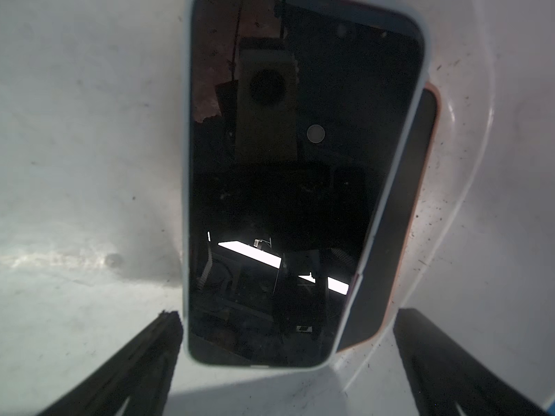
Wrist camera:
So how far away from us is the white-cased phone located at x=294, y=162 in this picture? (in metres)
roughly 0.082 metres
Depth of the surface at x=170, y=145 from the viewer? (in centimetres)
roughly 8.4 centimetres
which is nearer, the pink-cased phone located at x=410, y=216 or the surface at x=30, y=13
the surface at x=30, y=13
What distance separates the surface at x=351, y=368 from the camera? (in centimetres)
roughly 17.7 centimetres
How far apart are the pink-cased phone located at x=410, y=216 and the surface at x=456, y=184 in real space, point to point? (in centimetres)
roughly 3.5 centimetres
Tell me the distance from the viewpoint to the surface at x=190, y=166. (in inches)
roughly 3.1 inches
